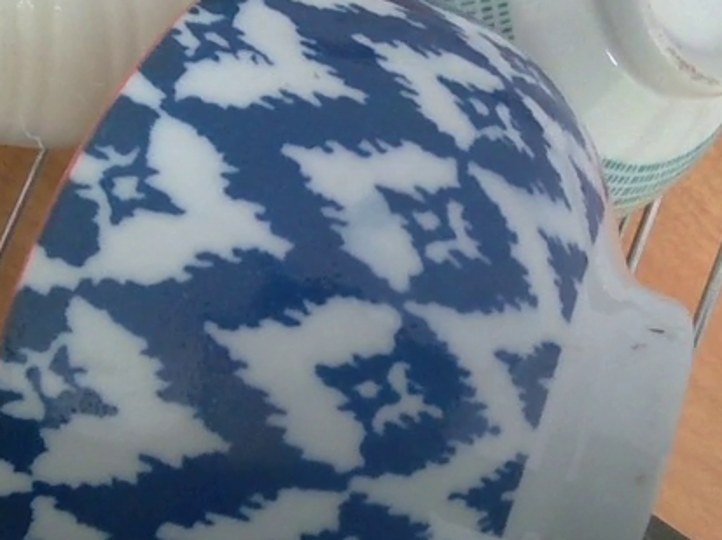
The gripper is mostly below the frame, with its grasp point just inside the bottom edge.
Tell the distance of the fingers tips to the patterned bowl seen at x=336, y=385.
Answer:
Approx. 4.3 cm.
